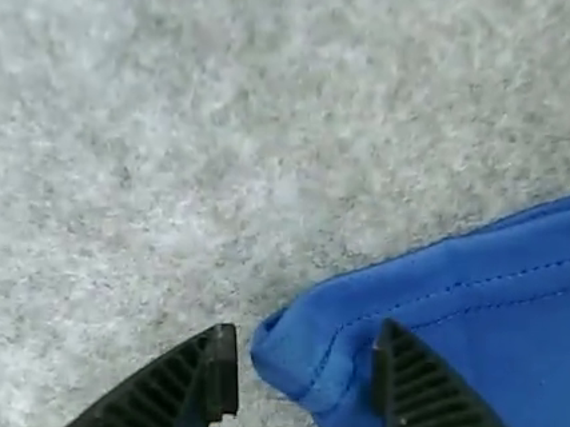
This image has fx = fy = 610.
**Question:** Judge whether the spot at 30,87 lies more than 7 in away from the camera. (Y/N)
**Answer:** N

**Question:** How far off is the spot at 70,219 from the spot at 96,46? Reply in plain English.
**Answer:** About 1.4 in, straight-line.

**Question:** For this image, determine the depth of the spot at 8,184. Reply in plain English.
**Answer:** About 5.0 in.

